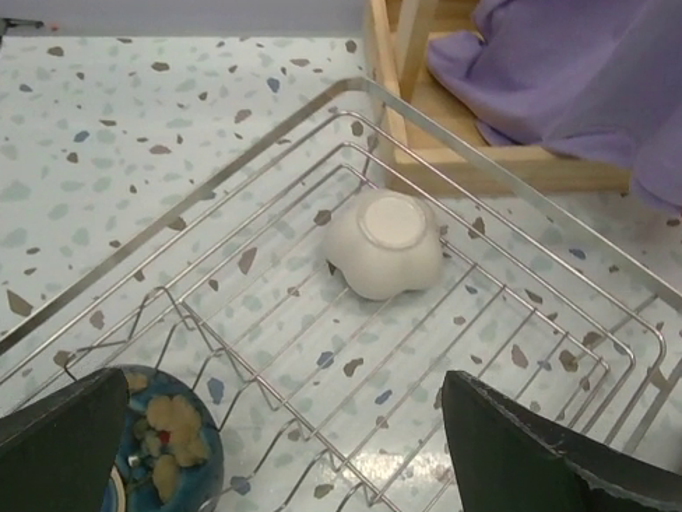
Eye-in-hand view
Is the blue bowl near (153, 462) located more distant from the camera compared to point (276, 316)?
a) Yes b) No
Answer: b
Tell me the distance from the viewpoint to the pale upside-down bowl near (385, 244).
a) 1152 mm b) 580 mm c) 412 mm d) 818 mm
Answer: c
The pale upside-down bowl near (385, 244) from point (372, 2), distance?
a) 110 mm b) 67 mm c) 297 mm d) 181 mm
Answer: c
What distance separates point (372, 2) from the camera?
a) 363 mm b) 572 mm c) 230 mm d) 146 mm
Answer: b
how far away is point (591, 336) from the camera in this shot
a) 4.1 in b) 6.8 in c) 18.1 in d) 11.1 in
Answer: c
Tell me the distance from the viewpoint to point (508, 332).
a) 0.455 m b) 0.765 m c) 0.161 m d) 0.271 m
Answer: a
